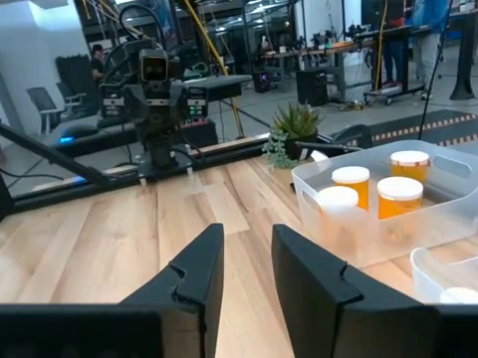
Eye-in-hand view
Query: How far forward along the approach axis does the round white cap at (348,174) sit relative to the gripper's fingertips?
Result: 11.7 in
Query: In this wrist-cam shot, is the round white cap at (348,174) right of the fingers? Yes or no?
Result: yes
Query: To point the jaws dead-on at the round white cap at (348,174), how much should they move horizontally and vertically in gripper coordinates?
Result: right 6.0 in; down 3.2 in
